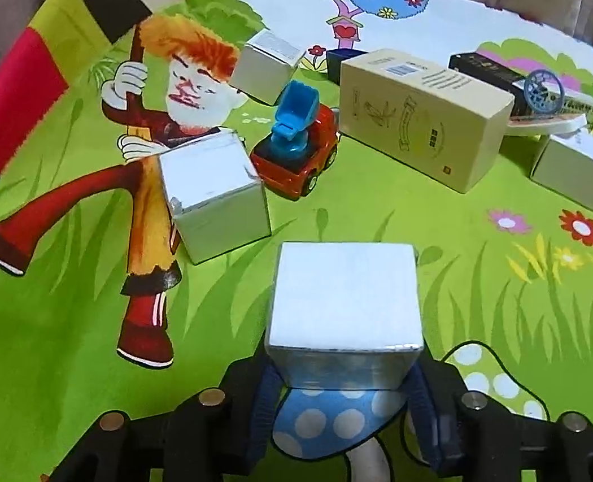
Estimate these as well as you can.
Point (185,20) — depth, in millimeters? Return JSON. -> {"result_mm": 228}
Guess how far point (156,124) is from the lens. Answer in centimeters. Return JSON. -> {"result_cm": 19.8}
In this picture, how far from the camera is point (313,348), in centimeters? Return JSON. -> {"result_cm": 8.4}
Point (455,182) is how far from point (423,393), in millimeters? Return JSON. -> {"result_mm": 135}
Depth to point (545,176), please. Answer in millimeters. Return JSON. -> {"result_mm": 178}
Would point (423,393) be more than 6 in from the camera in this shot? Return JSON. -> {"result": false}
